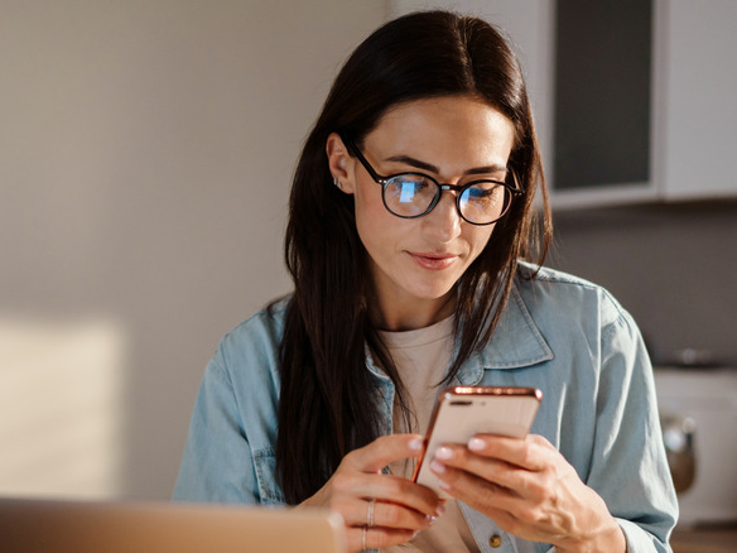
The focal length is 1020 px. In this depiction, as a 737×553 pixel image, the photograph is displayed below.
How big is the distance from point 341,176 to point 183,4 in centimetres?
134

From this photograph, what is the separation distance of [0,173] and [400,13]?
1158mm

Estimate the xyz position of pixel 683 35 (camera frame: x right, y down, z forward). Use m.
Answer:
(0.63, -0.48, 2.05)

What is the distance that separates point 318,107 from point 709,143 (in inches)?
42.8

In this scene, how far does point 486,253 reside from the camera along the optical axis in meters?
1.28

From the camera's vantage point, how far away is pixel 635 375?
1.23 metres

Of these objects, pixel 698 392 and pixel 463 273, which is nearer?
pixel 463 273

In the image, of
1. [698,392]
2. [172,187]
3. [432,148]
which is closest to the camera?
[432,148]

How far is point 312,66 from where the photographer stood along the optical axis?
2704 millimetres

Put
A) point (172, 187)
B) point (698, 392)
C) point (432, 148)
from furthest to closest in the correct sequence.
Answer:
1. point (172, 187)
2. point (698, 392)
3. point (432, 148)

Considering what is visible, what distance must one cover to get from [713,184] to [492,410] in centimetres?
135

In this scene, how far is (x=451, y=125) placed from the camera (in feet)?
3.63

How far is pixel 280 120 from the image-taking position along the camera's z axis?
8.63ft

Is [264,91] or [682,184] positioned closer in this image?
[682,184]

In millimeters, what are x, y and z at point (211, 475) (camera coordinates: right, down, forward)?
(-192, 243, 1254)

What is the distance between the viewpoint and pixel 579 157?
7.41 ft

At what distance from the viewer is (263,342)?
51.6 inches

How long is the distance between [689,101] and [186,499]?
1322 mm

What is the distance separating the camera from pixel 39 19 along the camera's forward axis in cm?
214

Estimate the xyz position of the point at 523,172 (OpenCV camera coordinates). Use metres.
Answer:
(0.19, -0.13, 1.23)

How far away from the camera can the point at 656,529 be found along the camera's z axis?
1154 millimetres

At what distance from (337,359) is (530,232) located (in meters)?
0.34

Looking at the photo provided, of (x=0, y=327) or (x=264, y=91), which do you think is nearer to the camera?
(x=0, y=327)
